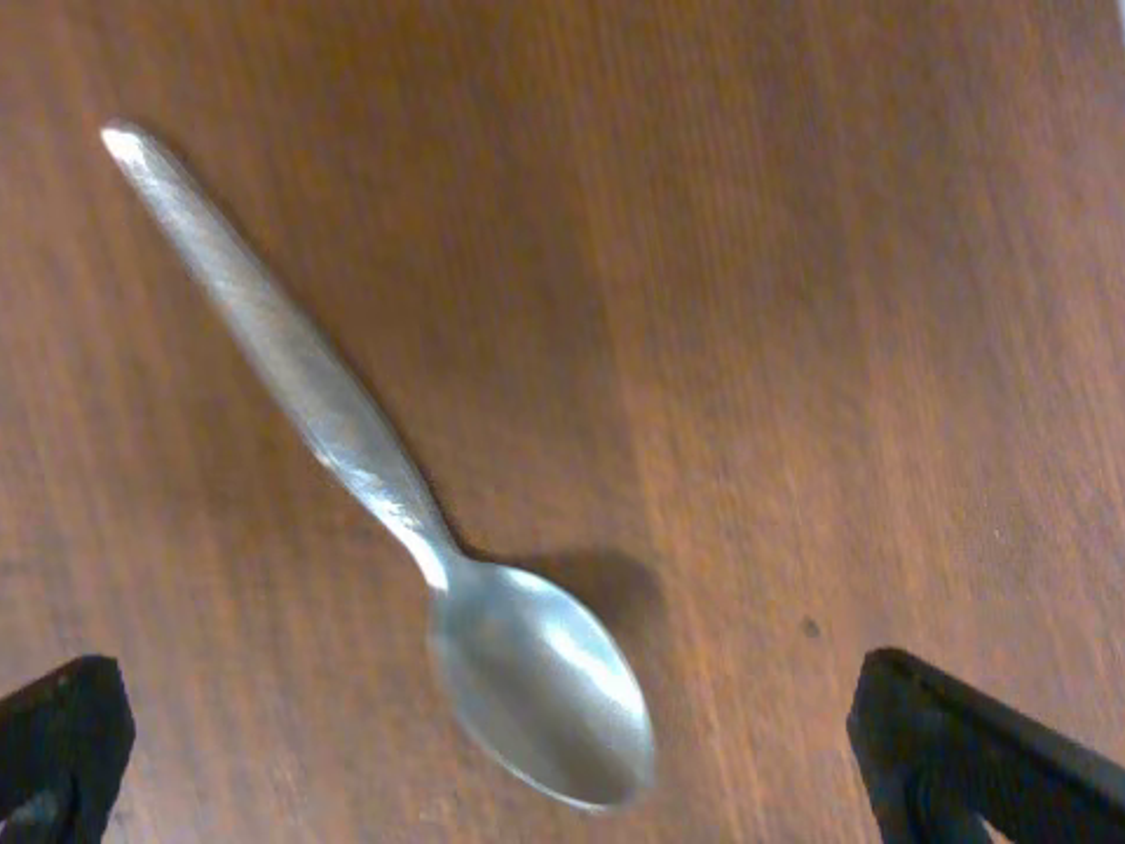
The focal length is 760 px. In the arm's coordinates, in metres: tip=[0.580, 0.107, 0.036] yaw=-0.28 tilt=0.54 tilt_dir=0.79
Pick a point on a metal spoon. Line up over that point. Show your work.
Metal spoon: pixel (537, 681)
Going straight down, the gripper lands at: (427, 618)
Gap right in the image ≈ 0.020 m
Gap up in the image ≈ -0.012 m
Image right, in the arm's axes = (cos(yaw), sin(yaw)) = (cos(-0.28), sin(-0.28)) = (0.961, -0.276)
Image up, in the arm's axes = (-sin(yaw), cos(yaw)) = (0.276, 0.961)
Move = gap right × image right + gap up × image up = 0.020 × (0.961, -0.276) + (-0.012) × (0.276, 0.961) = (0.016, -0.017) m
New position = tip + move = (0.580, 0.107) + (0.016, -0.017) = (0.596, 0.090) m
Length of the move = √(0.016² + (-0.017)²) = 0.023 m
Already lined up (within 0.02 m)? 0.023 ≥ 0.02, so no
